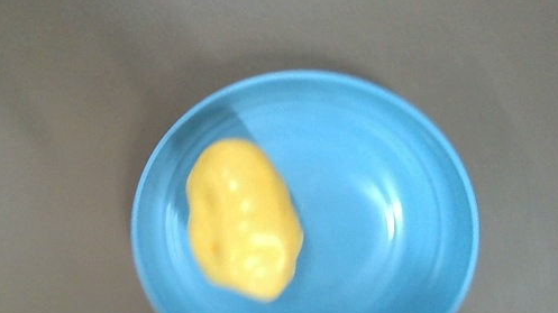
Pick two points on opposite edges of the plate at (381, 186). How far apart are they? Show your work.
Real span: about 19.6 cm
Edges: (133, 246), (477, 212)
Span in pixels = sqrt((477 - 133)^2 + (246 - 212)^2) = 346 px
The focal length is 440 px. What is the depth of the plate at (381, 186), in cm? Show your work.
Distance from the camera = focal length * real span / span in pixels = 440 * 19.6 / 346 = 24.9 cm
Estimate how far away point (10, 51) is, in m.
0.272
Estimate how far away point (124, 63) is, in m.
0.262
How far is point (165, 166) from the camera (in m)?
0.257
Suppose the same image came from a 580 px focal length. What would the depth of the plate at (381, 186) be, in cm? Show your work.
Distance from the camera = focal length * real span / span in pixels = 580 * 19.6 / 346 = 32.9 cm
